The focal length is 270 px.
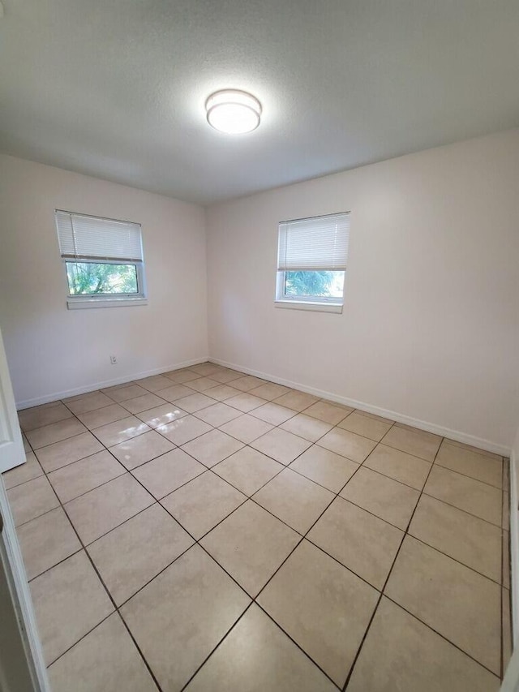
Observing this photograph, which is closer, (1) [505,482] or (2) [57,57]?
(2) [57,57]

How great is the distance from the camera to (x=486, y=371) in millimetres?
2129

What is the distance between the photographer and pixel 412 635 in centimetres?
106

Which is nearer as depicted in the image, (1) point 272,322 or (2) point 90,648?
(2) point 90,648

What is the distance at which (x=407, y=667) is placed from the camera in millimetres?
969

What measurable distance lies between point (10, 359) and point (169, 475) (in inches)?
82.7

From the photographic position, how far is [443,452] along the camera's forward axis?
217 cm

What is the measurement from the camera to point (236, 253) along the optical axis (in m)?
3.68

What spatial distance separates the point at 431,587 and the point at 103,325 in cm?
356

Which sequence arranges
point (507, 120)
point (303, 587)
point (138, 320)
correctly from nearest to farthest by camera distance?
point (303, 587), point (507, 120), point (138, 320)

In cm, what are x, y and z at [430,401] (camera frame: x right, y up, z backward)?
(153, -50, -242)

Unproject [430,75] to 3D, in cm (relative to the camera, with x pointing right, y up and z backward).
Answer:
(88, 140, -139)

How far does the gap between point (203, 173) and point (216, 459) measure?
2.68 m

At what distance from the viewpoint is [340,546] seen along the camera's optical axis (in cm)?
140

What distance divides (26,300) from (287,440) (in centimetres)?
282

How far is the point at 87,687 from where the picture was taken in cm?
90

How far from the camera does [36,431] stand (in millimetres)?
2357

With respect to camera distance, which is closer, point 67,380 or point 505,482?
point 505,482

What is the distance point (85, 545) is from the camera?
1375 millimetres

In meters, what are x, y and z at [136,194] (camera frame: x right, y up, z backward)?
(-1.47, 1.82, -3.22)

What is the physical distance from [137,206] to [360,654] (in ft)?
13.3

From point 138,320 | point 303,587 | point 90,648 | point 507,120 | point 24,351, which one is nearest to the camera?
point 90,648

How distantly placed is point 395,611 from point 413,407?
1720mm
